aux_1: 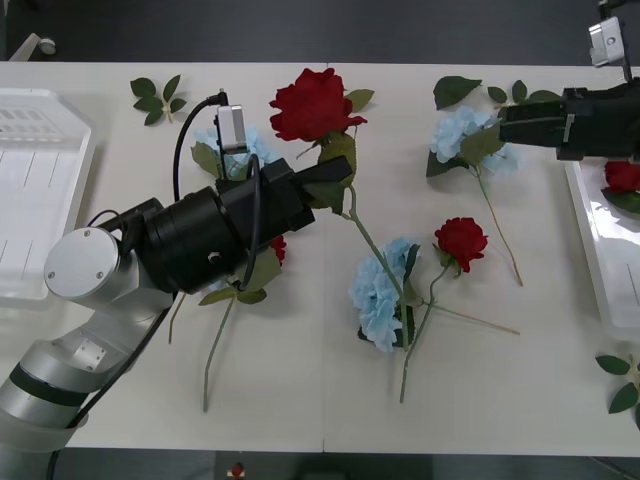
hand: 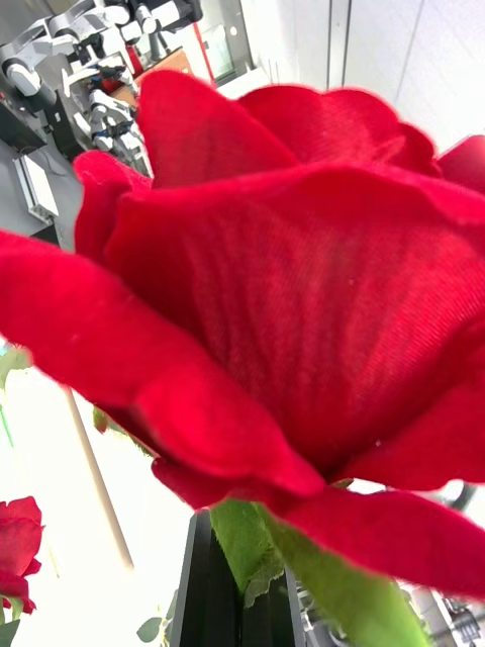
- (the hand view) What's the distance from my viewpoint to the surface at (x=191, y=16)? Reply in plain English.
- It's roughly 217 cm from the lens.
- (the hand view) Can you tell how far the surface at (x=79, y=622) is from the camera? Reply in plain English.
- Depth: 42 cm.
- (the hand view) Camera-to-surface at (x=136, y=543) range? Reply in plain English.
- That's 55 cm.
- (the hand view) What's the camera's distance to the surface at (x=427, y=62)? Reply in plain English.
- About 287 cm.
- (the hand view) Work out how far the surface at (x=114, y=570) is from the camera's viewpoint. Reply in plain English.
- Roughly 51 cm from the viewpoint.
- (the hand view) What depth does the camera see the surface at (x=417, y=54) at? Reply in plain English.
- Looks like 294 cm.
